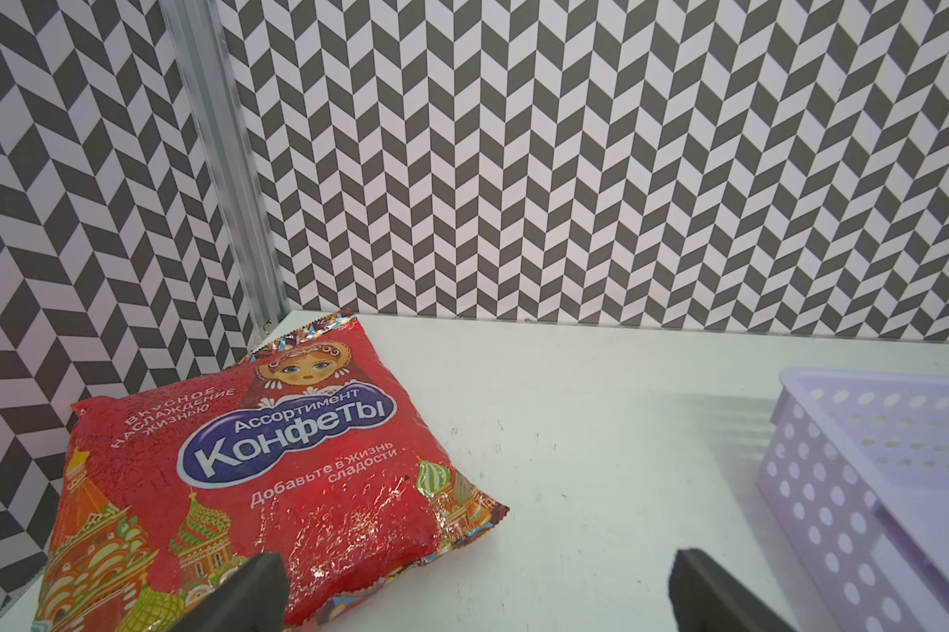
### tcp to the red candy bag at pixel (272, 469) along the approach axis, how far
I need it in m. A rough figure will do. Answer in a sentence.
Along the gripper's pointing direction, the red candy bag at pixel (272, 469) lies ahead of the fingertips by 0.11m.

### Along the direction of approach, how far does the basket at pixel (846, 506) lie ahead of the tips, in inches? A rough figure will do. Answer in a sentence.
The approach-axis offset between the TCP and the basket at pixel (846, 506) is 3in.

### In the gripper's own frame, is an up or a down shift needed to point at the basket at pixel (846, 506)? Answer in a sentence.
In gripper coordinates, the vertical direction toward the basket at pixel (846, 506) is down.

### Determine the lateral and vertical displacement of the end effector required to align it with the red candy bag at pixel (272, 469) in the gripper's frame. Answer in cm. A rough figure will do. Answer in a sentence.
The sideways and vertical offset from the gripper's axis to the red candy bag at pixel (272, 469) is 11cm to the left and 8cm down.

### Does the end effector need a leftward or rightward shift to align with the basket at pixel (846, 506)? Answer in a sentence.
The side of the gripper that the basket at pixel (846, 506) is on is the right.

